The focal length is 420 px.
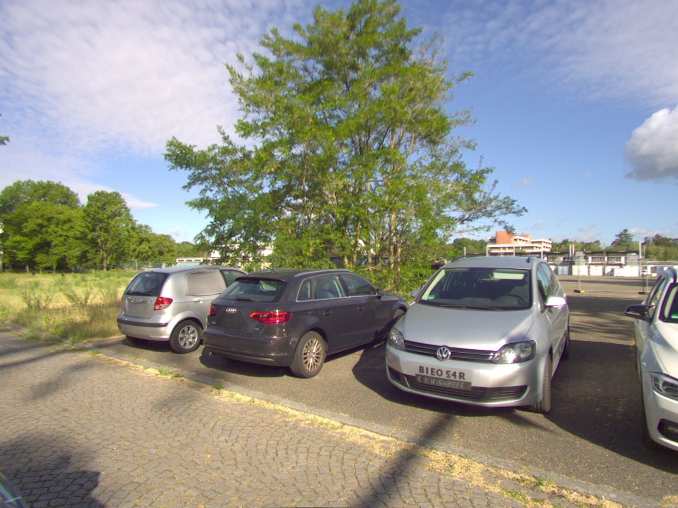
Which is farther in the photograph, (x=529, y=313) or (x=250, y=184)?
(x=250, y=184)

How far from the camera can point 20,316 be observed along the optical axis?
34.7 ft

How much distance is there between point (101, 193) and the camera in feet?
182

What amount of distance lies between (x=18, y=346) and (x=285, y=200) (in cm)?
802

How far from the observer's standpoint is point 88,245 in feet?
190

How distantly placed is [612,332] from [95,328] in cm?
1073

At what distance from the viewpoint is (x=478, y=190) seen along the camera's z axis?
40.6ft

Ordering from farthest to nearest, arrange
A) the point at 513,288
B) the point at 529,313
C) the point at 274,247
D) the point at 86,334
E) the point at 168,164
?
the point at 168,164, the point at 274,247, the point at 86,334, the point at 513,288, the point at 529,313

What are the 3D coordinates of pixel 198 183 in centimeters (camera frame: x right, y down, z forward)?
(-403, -198, 1188)

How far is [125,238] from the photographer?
54531 mm

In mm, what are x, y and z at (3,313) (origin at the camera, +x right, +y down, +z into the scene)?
(-9336, 1616, 11242)

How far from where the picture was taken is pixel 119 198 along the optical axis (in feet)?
189

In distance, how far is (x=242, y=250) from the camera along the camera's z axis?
10.9 meters

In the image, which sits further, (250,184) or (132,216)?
(132,216)

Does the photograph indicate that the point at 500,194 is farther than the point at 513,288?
Yes

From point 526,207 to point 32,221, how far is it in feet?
238

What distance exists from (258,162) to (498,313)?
8.50 m

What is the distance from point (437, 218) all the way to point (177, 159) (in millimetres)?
7498

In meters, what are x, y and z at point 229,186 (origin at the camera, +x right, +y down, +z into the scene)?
(-3.14, -1.89, 11.96)

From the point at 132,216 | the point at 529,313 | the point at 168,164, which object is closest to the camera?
the point at 529,313

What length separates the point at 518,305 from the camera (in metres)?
4.73

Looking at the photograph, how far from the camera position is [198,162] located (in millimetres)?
12003

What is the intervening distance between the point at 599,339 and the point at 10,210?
92.7 metres
